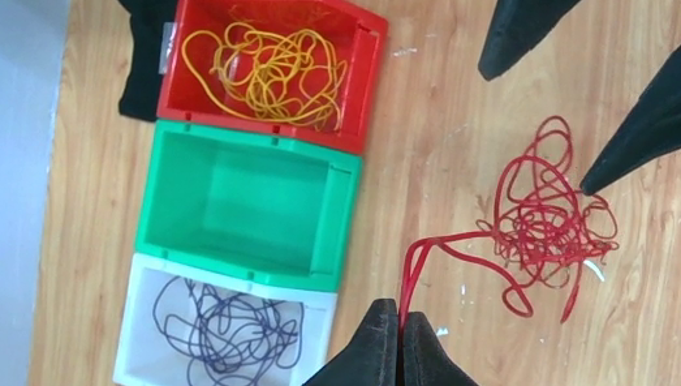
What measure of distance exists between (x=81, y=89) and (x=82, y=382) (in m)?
0.327

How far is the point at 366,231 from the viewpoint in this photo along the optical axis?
519 millimetres

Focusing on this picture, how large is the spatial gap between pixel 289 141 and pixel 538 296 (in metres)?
0.243

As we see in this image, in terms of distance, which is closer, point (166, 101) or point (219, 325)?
point (166, 101)

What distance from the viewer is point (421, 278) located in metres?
0.495

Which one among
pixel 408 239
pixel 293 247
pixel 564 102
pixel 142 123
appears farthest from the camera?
pixel 142 123

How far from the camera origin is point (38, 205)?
677mm

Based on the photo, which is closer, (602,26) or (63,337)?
(602,26)

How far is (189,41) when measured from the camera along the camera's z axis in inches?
21.05

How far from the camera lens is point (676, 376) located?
401 millimetres

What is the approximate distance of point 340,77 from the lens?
20.93 inches

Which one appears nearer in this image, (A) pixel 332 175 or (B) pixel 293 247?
(A) pixel 332 175

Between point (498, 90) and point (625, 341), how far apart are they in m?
0.234

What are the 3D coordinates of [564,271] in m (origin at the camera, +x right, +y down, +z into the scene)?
(0.186, 0.065, 0.445)

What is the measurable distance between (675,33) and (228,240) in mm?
439

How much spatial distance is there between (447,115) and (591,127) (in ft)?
0.404

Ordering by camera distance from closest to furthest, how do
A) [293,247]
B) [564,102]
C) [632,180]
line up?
1. [632,180]
2. [564,102]
3. [293,247]

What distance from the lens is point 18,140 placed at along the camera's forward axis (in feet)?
2.142

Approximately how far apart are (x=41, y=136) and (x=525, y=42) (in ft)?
1.970

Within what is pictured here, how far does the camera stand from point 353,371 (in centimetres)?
9.4

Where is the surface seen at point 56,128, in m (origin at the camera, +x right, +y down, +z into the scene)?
(-0.321, -0.071, 0.687)

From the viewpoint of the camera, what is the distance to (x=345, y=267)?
0.525m

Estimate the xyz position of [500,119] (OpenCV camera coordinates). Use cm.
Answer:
(13.9, -6.3, 48.0)
